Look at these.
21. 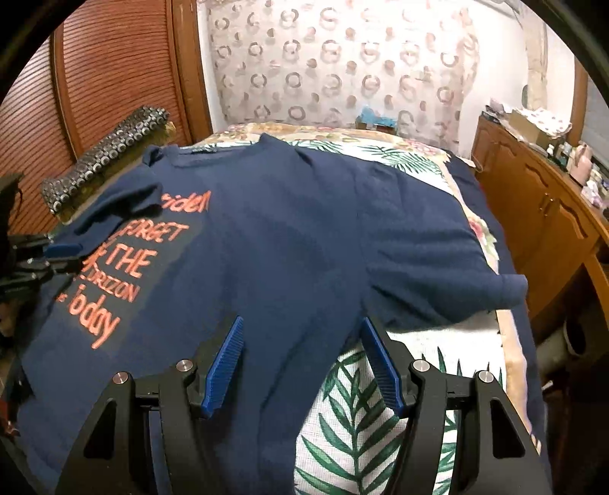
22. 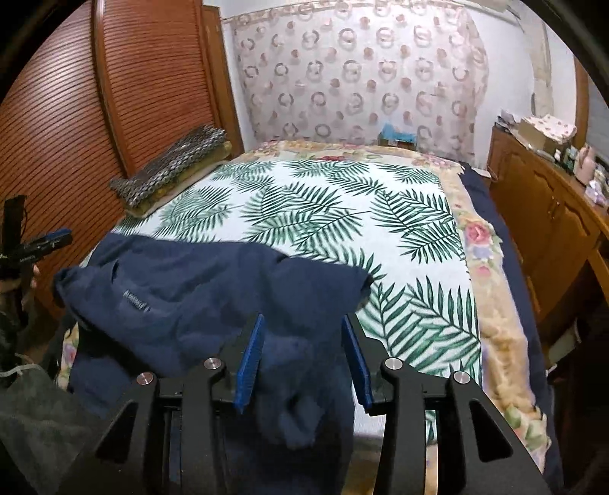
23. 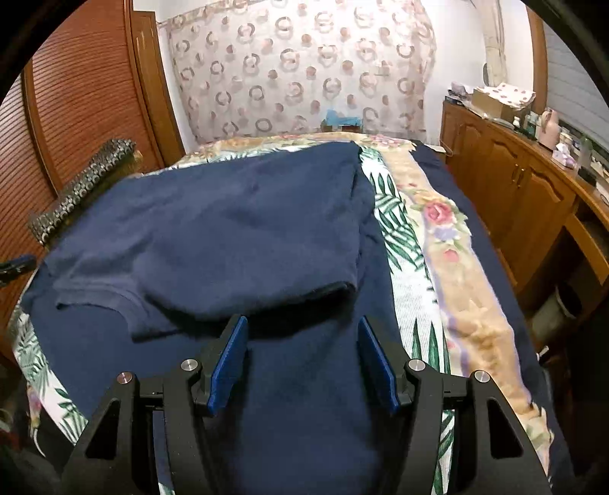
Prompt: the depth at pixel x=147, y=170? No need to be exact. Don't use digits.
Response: forty-one inches

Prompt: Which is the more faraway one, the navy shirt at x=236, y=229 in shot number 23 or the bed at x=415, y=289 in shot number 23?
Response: the navy shirt

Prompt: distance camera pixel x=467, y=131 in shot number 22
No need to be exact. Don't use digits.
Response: fifty-six inches

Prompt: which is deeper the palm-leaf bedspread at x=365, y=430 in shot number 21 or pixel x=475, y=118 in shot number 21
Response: pixel x=475, y=118 in shot number 21

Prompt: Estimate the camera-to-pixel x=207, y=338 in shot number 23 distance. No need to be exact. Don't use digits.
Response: six inches

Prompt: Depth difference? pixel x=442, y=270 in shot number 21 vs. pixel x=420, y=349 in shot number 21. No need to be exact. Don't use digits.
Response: one inch

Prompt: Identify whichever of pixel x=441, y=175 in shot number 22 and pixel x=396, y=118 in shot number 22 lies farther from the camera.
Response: pixel x=396, y=118 in shot number 22

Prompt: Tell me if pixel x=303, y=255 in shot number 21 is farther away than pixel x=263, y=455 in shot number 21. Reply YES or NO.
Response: YES

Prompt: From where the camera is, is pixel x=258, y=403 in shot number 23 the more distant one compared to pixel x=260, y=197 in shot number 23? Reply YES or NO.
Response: NO

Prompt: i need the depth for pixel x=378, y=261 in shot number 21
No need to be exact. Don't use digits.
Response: six inches

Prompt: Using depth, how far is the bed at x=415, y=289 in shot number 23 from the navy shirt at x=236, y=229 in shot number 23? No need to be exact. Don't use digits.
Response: six inches

